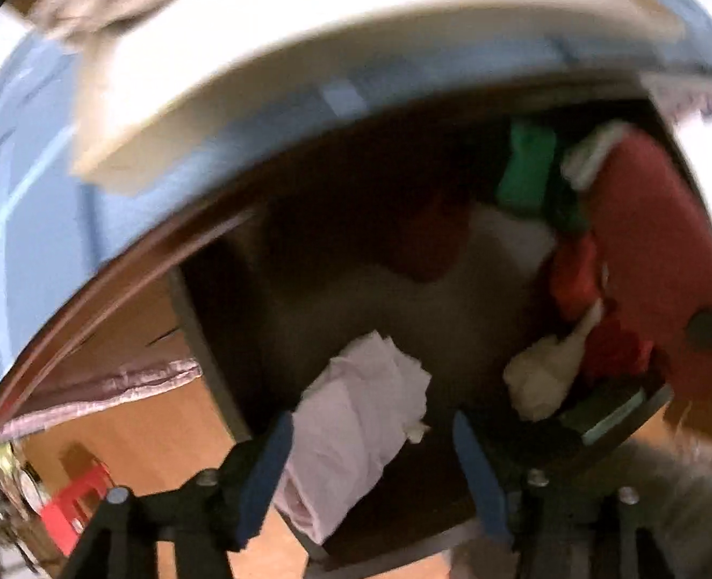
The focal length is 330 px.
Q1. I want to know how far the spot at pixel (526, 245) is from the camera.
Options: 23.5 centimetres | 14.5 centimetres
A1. 23.5 centimetres

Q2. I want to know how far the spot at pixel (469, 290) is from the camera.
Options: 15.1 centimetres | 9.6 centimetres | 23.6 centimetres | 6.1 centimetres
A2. 23.6 centimetres

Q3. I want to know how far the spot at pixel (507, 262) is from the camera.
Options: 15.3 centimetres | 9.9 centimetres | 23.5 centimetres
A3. 23.5 centimetres

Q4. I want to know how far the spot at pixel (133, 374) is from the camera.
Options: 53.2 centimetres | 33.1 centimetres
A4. 53.2 centimetres

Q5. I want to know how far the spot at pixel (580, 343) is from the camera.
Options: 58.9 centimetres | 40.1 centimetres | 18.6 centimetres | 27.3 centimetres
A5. 18.6 centimetres

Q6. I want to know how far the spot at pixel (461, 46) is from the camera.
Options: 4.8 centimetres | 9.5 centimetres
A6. 9.5 centimetres

